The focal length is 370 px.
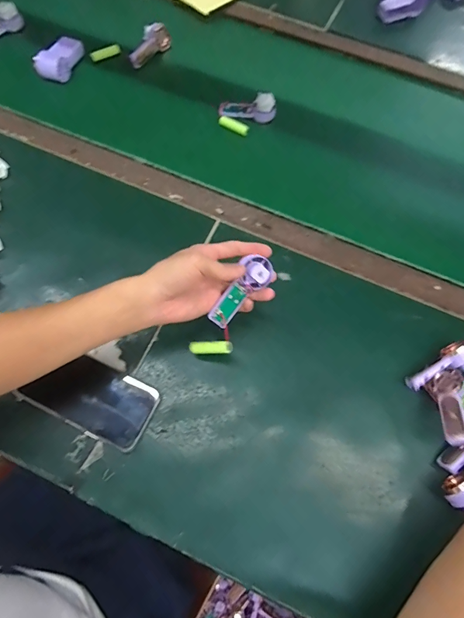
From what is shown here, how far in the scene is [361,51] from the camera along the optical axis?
0.670m

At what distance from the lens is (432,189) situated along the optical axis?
0.546 meters

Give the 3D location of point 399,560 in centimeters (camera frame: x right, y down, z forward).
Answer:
(18.1, 27.2, 39.7)

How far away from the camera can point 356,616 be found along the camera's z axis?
38.1 centimetres

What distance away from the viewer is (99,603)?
46.6 centimetres

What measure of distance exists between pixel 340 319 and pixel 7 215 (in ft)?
1.629

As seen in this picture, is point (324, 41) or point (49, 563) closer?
point (49, 563)

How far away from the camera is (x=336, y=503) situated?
0.421 m

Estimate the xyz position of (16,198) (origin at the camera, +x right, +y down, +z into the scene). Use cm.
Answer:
(-32.4, -16.6, 55.0)

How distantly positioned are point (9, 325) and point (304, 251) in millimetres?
376

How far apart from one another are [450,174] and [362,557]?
0.516m

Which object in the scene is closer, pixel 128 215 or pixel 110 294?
pixel 110 294

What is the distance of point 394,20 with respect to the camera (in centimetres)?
71.5

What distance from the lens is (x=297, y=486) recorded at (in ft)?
1.393

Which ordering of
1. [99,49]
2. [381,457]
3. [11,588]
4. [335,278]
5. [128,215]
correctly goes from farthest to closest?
1. [99,49]
2. [128,215]
3. [335,278]
4. [381,457]
5. [11,588]

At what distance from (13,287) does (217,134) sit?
1.380 ft

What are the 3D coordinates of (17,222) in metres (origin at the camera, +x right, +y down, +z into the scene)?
(-0.315, -0.127, 0.538)

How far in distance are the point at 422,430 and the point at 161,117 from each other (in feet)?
2.151

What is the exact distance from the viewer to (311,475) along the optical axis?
16.89 inches

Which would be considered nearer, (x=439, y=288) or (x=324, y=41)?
(x=439, y=288)

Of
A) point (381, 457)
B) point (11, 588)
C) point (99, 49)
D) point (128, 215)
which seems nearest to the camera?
point (11, 588)

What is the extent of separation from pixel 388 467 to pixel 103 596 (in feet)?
1.301

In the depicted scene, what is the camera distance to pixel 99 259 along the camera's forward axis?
1.758 feet
